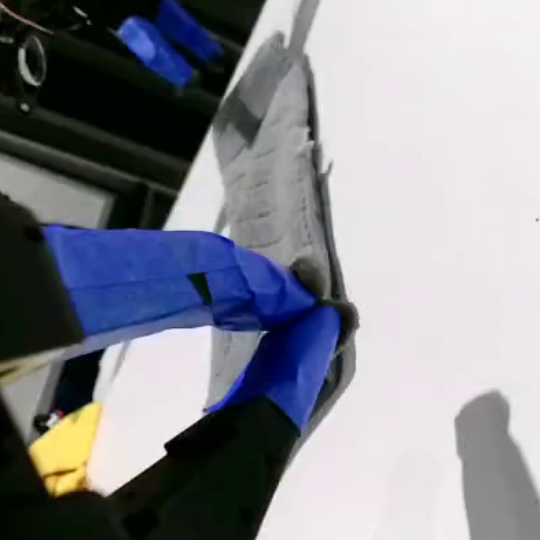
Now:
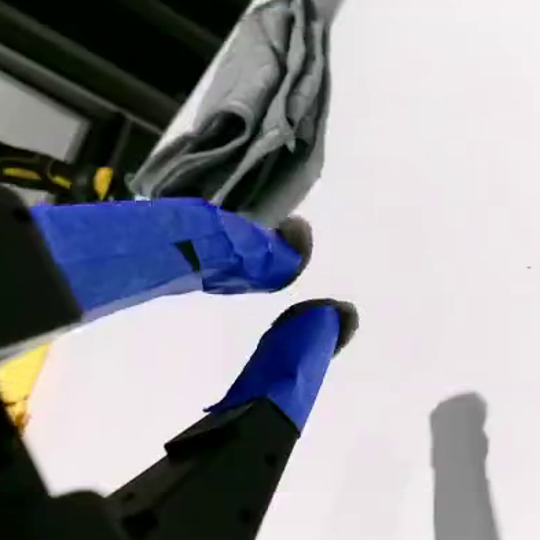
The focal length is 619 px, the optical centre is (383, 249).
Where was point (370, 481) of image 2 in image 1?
[404, 496]
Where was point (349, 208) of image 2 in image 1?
[356, 228]
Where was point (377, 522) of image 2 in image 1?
[415, 537]
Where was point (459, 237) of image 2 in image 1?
[462, 235]
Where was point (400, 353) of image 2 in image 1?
[419, 361]
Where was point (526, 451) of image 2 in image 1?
out of view
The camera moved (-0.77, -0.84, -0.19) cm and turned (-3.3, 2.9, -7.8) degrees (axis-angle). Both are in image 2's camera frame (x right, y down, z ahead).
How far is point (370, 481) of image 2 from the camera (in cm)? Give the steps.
Match in image 1: (404, 496)
Lens distortion: small
Corrected for the turn = (404, 496) rotated by (3.3, -2.9, 7.8) degrees = (342, 454)
Disparity in x = 342 - 370 = -28 px
Pixels from centre = 342 - 383 = -41 px
Depth = (focal length * move right - pixels from centre * move ahead) / disparity = (619 * (-0.77) - (-41) * (-0.19)) / (-28) = (-476.63 - 7.79) / (-28) = -484.42 / (-28) = 17.3 cm
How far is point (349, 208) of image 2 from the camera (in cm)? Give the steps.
Match in image 1: (356, 228)
Lens distortion: small
Corrected for the turn = (356, 228) rotated by (3.3, -2.9, 7.8) degrees = (330, 187)
Disparity in y = 187 - 208 = -21 px
Pixels from centre = 187 - 249 = -62 px
Depth = (focal length * move down - pixels from centre * move ahead) / disparity = (619 * (-0.84) - (-62) * (-0.19)) / (-21) = (-519.96 - 11.78) / (-21) = -531.74 / (-21) = 25.3 cm
